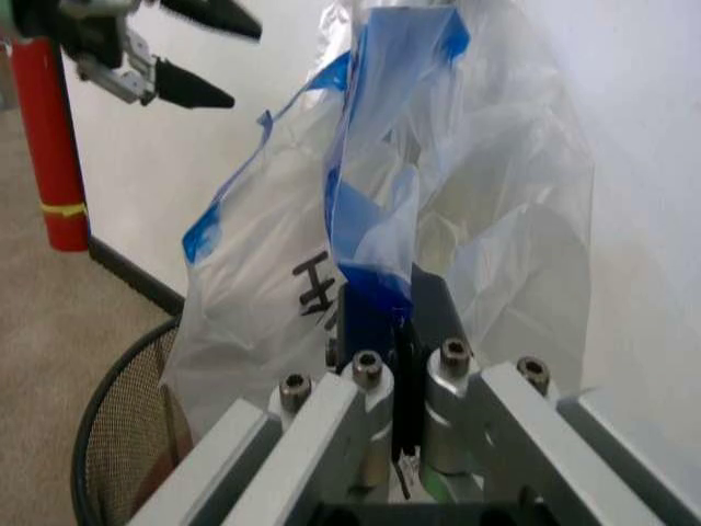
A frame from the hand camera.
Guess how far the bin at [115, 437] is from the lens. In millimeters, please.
327 millimeters
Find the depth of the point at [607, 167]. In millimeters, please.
356 millimeters
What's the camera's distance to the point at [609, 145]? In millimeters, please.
351 millimeters
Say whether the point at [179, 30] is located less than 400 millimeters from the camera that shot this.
no
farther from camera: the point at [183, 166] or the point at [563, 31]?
the point at [183, 166]
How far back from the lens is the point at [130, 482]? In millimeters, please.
353 millimeters
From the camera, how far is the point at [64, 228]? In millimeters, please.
935 millimeters
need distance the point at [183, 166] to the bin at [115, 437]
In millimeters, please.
440 millimeters
